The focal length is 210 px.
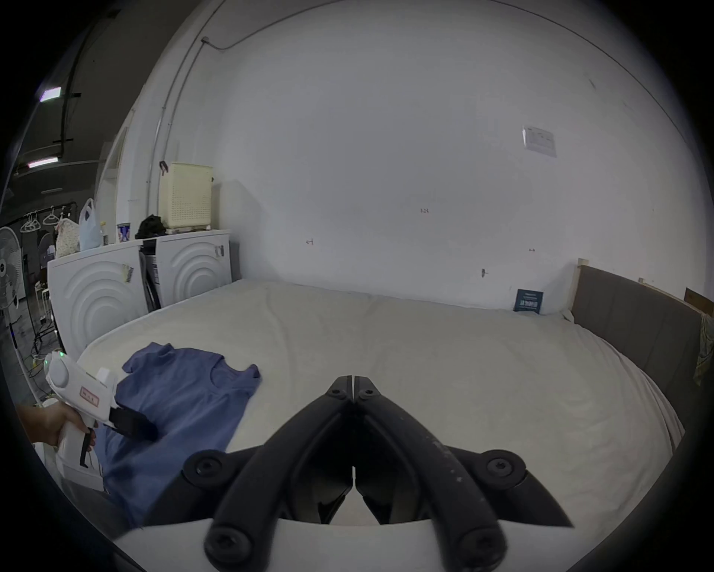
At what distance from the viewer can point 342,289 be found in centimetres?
121.5

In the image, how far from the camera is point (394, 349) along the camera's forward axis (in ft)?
1.899

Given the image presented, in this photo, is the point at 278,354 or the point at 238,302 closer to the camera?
the point at 278,354

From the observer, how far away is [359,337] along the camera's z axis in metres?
0.640

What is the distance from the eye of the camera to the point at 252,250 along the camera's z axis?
1.370m

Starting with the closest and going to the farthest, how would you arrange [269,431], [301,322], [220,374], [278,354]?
1. [269,431]
2. [220,374]
3. [278,354]
4. [301,322]

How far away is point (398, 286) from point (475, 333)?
51.4cm

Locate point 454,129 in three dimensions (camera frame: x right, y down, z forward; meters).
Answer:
(0.504, -0.818, 0.821)

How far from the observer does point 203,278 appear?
108.5cm

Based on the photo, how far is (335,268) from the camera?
120.1 centimetres

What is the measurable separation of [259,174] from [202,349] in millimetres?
1220

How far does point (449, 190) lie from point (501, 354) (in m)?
0.792

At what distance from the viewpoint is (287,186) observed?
1178 millimetres

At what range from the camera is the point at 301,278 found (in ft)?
4.230

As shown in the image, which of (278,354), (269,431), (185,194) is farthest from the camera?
(185,194)

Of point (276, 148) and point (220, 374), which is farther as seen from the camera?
point (276, 148)

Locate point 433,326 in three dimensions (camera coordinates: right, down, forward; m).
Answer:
(0.276, 0.145, 0.726)

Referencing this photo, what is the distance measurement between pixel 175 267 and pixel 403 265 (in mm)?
1260

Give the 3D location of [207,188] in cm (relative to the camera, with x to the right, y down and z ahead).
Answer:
(-110.4, -71.8, 119.0)

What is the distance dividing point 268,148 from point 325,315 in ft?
3.976

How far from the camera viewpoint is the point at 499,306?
3.165ft

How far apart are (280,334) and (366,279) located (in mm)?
639

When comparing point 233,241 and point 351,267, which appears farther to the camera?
point 233,241
